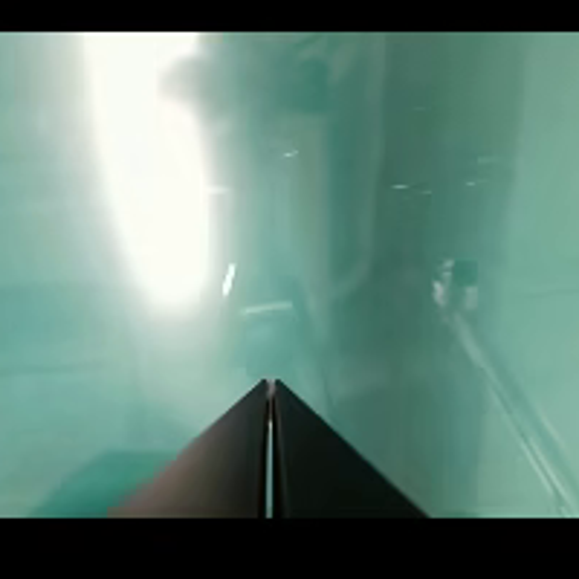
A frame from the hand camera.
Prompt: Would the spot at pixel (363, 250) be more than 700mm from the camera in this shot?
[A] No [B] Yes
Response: [A] No

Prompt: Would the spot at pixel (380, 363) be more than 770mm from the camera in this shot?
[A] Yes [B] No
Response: [B] No

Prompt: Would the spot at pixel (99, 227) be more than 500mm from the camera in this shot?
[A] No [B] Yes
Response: [A] No

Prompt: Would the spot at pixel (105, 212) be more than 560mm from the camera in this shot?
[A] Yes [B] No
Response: [B] No

